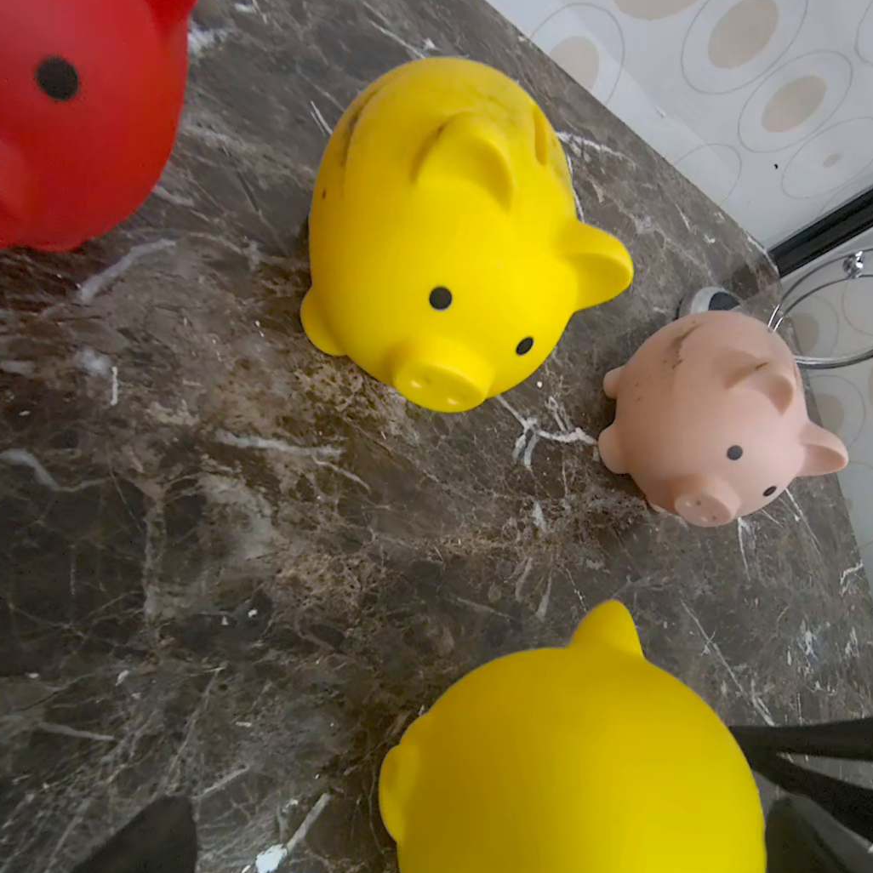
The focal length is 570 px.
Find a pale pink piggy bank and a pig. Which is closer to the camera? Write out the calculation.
Pale pink piggy bank: pixel (713, 437), depth ≈ 29.3 cm
Pig: pixel (458, 257), depth ≈ 17.8 cm
Comparison: 17.8 < 29.3
Closer to the camera: pig
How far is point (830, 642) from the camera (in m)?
0.52
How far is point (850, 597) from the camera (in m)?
0.58
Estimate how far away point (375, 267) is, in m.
0.18
